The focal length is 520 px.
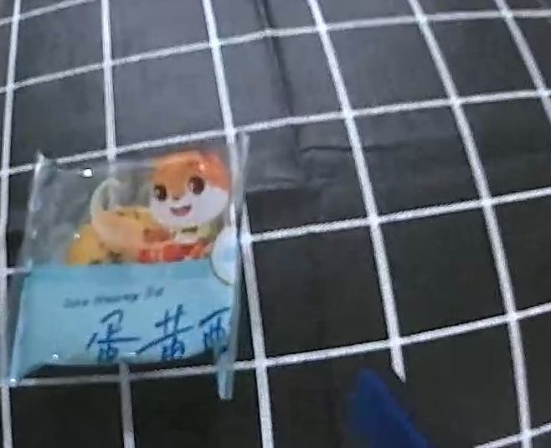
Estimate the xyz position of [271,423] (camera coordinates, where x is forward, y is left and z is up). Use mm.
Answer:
(165, -1, -67)

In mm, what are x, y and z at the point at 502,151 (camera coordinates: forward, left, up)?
(196, -95, 29)

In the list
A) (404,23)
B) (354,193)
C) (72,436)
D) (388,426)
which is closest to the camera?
(388,426)

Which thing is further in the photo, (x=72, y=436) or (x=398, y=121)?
(x=398, y=121)

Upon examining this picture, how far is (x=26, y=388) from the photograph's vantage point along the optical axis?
166 millimetres

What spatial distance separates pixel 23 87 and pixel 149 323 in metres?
0.14

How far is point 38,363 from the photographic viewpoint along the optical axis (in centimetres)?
14.3

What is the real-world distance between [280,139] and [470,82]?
8.9 centimetres

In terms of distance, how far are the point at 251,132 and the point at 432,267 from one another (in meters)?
0.09

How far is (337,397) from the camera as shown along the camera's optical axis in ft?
0.55

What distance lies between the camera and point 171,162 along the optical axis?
0.511 feet

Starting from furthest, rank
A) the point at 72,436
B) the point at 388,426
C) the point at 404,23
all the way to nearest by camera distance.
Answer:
the point at 404,23 > the point at 72,436 > the point at 388,426

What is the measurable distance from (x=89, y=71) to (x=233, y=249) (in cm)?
11.8

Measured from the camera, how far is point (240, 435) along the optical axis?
164 mm

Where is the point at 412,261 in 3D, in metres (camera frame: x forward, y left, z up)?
(0.182, -0.050, -0.013)

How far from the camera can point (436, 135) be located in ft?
0.65

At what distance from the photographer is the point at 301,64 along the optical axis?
0.21 meters

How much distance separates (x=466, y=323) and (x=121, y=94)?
164 millimetres

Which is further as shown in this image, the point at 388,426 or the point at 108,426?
the point at 108,426

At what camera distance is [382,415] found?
0.10 m

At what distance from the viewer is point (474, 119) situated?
0.657ft

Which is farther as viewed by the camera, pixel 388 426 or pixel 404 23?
pixel 404 23

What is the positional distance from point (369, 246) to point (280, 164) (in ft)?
0.15
